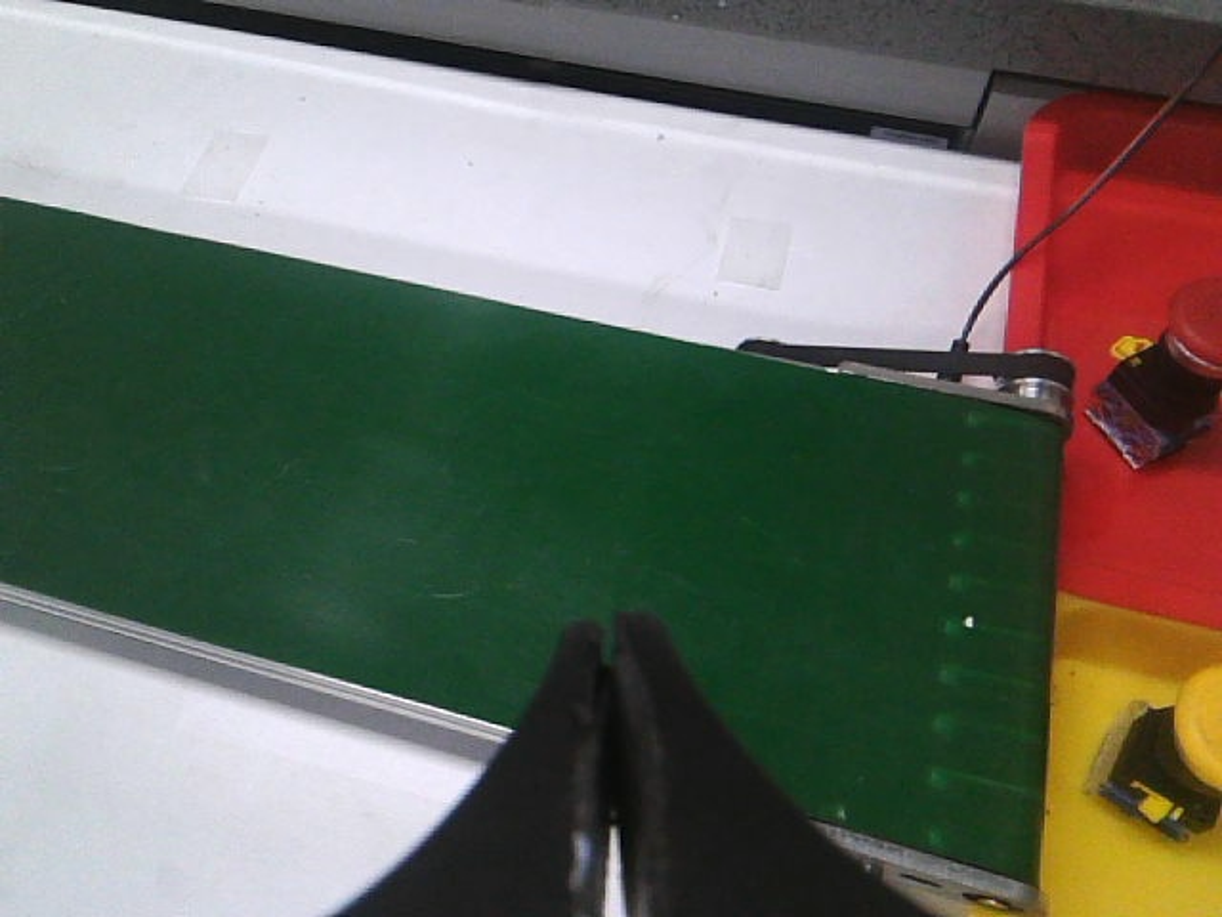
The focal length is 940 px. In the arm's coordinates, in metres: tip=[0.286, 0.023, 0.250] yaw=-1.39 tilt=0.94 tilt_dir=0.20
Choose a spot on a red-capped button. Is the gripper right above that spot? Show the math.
Red-capped button: at (1194, 325)
Spot straight below the gripper: (643, 888)
Offset right in the image ≈ 0.196 m
Offset up in the image ≈ 0.174 m
Image right, in the arm's axes = (cos(yaw), sin(yaw)) = (cos(-1.39), sin(-1.39)) = (0.180, -0.984)
Image up, in the arm's axes = (-sin(yaw), cos(yaw)) = (0.984, 0.180)
Move = offset right · image right + offset up · image up = 0.196 · (0.180, -0.984) + 0.174 · (0.984, 0.180) = (0.206, -0.162) m
New position = tip + move = (0.286, 0.023) + (0.206, -0.162) = (0.492, -0.139) m
Distance to move = √(0.206² + (-0.162)²) = 0.262 m
Lined up (within 0.02 m)? 0.262 ≥ 0.02, so no
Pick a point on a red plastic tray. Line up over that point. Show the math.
Red plastic tray: at (1138, 530)
Spot straight below the gripper: (643, 888)
Offset right in the image ≈ 0.196 m
Offset up in the image ≈ 0.133 m
Image right, in the arm's axes = (cos(yaw), sin(yaw)) = (cos(-1.39), sin(-1.39)) = (0.180, -0.984)
Image up, in the arm's axes = (-sin(yaw), cos(yaw)) = (0.984, 0.180)
Move = offset right · image right + offset up · image up = 0.196 · (0.180, -0.984) + 0.133 · (0.984, 0.180) = (0.166, -0.169) m
New position = tip + move = (0.286, 0.023) + (0.166, -0.169) = (0.452, -0.146) m
Distance to move = √(0.166² + (-0.169)²) = 0.237 m
Lined up to begin with (within 0.02 m)? 0.237 ≥ 0.02, so no
